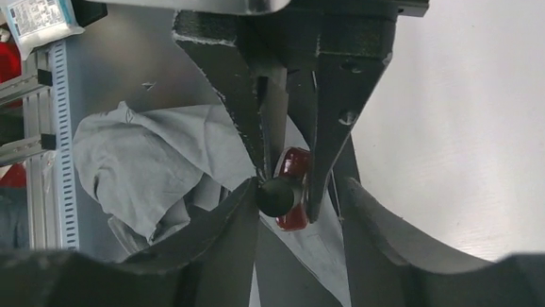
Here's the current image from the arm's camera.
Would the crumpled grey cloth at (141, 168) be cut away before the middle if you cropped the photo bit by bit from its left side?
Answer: Yes
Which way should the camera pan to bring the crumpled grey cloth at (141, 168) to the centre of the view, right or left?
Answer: Left
